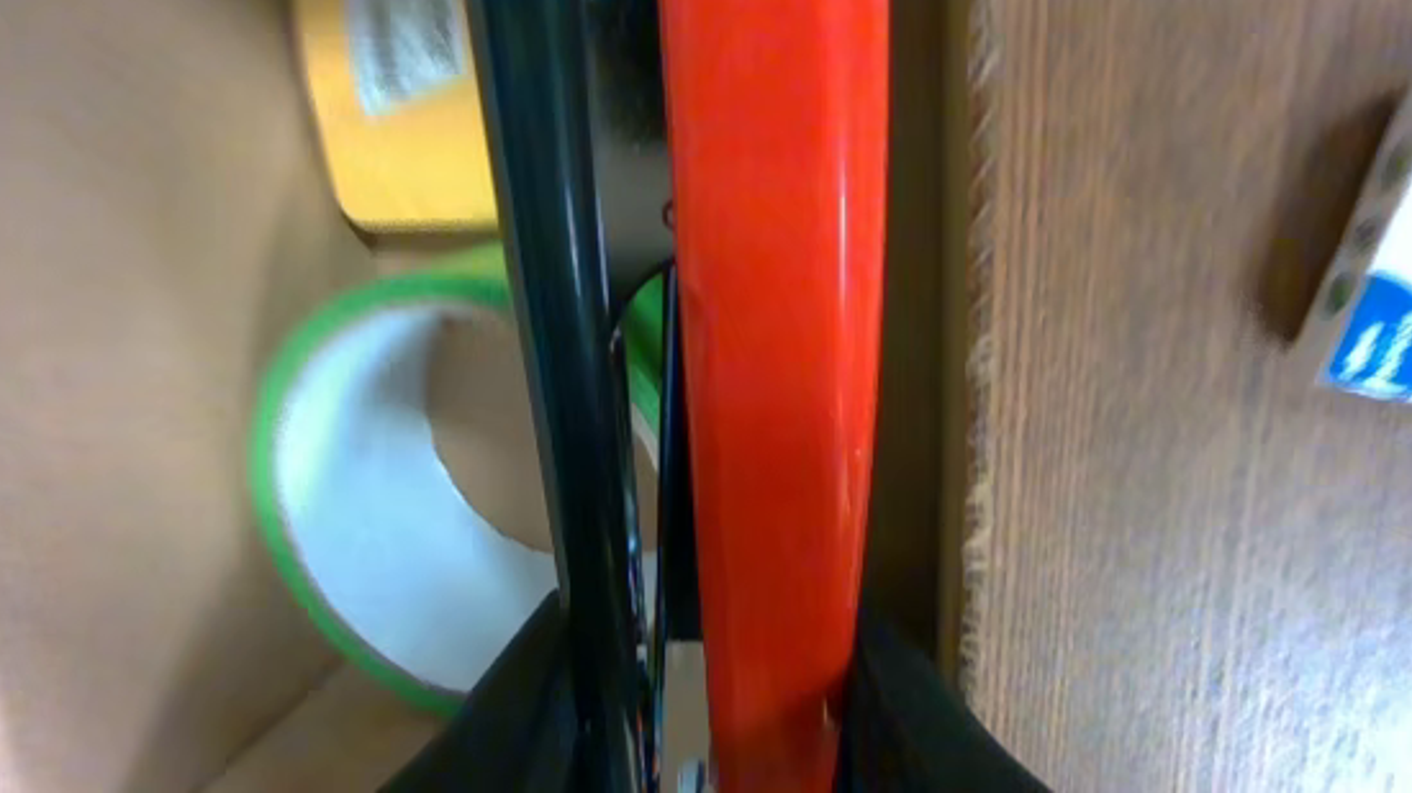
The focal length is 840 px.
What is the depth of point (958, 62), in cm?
15.6
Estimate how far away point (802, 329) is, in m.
0.06
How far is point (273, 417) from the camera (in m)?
0.15
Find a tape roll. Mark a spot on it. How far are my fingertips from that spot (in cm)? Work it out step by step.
Where the fingertips would meet: at (711, 628), depth: about 9.5 cm
Tape roll: at (419, 586), depth: about 17.3 cm
Forward = object depth - fingertip depth = 17.3 - 9.5 = 7.8 cm
Right of the fingertips: about -6.2 cm
Down from the fingertips: about 1.9 cm
Straight-line distance = sqrt(forward^2 + right^2 + down^2) = sqrt(7.8^2 + (-6.2)^2 + 1.9^2) = 10.1 cm
